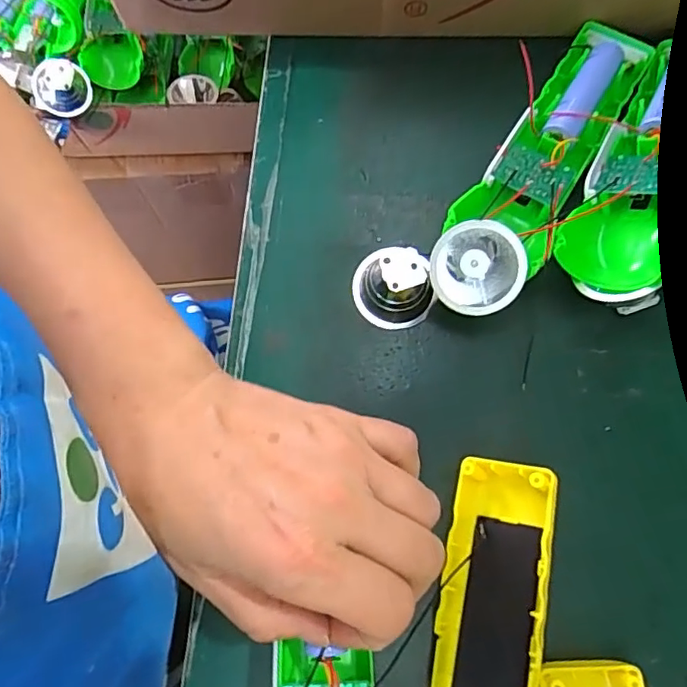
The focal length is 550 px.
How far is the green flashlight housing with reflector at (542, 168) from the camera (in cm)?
28.9
